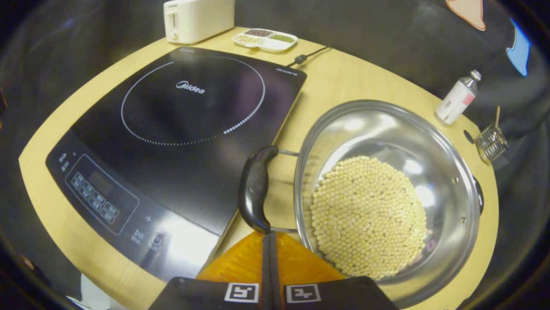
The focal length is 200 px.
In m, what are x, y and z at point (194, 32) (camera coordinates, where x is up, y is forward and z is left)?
(0.356, 0.373, 0.205)

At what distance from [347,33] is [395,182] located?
50.2 cm

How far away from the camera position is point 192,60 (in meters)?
0.27

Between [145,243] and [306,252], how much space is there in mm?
126

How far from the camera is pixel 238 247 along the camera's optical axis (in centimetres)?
10.8

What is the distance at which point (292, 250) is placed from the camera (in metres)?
0.11

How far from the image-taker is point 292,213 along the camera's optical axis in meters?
0.21

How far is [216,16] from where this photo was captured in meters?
0.39

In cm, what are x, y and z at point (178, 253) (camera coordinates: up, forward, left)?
(-8.7, 11.9, 7.3)

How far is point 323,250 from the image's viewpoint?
178mm

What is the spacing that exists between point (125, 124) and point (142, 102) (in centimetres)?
4.3

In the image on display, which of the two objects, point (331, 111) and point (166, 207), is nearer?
point (166, 207)

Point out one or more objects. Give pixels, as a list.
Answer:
- pot [457,181]

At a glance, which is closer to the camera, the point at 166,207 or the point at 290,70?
the point at 166,207

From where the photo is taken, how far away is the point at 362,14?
367 mm

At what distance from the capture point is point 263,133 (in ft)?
0.65

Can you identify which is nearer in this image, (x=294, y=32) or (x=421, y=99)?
(x=421, y=99)

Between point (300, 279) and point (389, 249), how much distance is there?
6.90 inches
